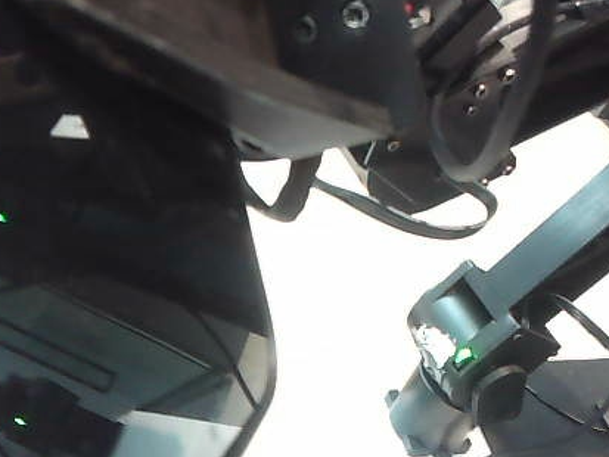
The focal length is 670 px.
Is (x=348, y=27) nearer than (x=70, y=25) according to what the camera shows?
No

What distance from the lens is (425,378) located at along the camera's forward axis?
469 mm

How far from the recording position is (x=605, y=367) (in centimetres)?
67.0

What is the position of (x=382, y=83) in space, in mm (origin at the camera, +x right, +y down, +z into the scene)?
(14, -25, 119)

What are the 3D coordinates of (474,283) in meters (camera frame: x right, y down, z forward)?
(0.109, 0.036, 0.431)

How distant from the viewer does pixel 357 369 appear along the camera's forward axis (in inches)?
21.44

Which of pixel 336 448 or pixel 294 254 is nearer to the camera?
pixel 336 448

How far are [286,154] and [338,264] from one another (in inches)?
20.60

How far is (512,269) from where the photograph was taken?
41.5 cm

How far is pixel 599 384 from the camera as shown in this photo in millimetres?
643

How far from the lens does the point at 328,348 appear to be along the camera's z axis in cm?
55.1

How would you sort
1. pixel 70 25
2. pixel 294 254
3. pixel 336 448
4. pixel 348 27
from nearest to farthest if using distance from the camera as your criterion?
pixel 70 25 < pixel 348 27 < pixel 336 448 < pixel 294 254

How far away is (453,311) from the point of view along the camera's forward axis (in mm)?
435

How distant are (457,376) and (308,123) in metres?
0.349

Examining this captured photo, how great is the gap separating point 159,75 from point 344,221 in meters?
0.622

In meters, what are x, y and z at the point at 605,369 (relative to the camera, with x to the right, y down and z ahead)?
(0.301, 0.141, 0.668)

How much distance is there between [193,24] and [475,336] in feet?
1.186

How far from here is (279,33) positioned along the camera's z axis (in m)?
0.115

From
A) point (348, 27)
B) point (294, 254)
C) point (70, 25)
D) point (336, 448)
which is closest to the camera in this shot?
point (70, 25)

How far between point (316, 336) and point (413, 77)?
0.454m

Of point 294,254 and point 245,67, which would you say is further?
point 294,254

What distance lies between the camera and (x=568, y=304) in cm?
42.7

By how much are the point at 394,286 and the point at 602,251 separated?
0.268 m
